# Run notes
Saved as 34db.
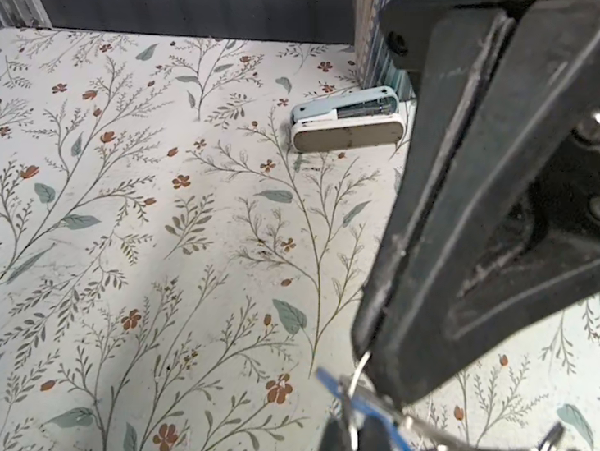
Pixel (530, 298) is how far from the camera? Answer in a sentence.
Pixel (530, 298) has a depth from the camera of 11.9 cm.
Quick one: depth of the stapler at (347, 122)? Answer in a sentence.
The stapler at (347, 122) lies at roughly 49.8 cm from the camera.
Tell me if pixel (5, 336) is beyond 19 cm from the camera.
yes
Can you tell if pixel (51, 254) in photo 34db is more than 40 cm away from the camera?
yes
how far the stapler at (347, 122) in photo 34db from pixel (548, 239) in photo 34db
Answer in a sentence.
distance from the stapler at (347, 122) in photo 34db to pixel (548, 239) in photo 34db is roughly 37.6 cm
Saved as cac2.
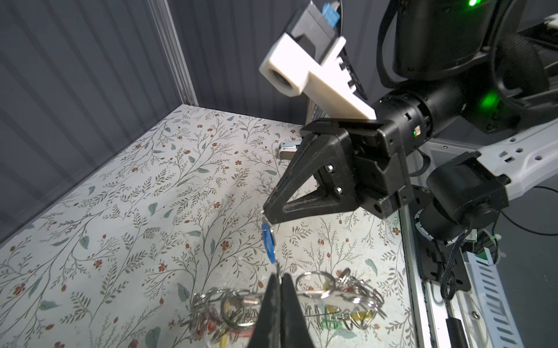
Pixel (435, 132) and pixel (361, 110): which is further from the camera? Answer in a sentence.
Seen from the camera, of pixel (435, 132) and pixel (361, 110) the further one is pixel (435, 132).
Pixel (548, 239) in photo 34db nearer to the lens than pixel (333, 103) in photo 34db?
yes
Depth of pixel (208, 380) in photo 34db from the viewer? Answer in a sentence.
As far as I can tell, pixel (208, 380) in photo 34db is 40.7 cm from the camera.
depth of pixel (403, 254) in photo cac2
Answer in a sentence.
The camera's distance to pixel (403, 254) in photo cac2 comes out to 35.0 cm.
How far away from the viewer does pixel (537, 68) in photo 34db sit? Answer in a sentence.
The distance between the lens and pixel (537, 68) in photo 34db is 10.3 cm.
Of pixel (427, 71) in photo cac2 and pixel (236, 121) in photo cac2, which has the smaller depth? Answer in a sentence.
Comparing pixel (427, 71) in photo cac2 and pixel (236, 121) in photo cac2, the smaller distance from the camera belongs to pixel (427, 71) in photo cac2.
